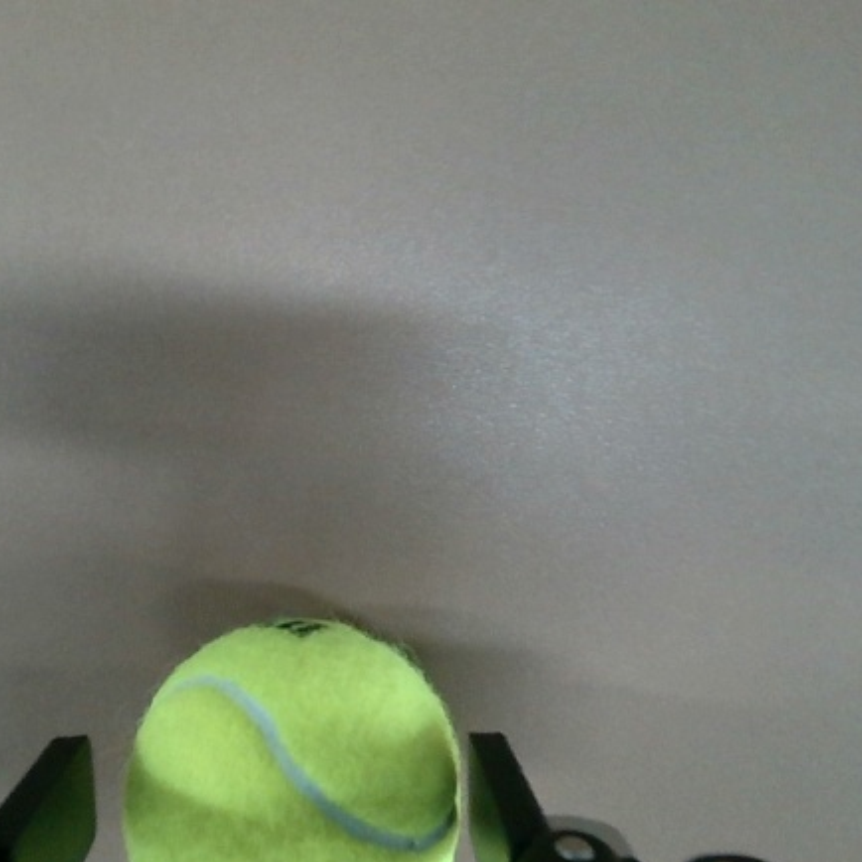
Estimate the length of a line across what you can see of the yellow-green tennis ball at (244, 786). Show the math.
Physical span ≈ 6.3 cm
Endpoints: (126, 786), (457, 786)
Apparent span = 457 - 126 = 331 px
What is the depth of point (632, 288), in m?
0.171
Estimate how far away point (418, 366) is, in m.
0.174
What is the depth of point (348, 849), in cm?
13.1
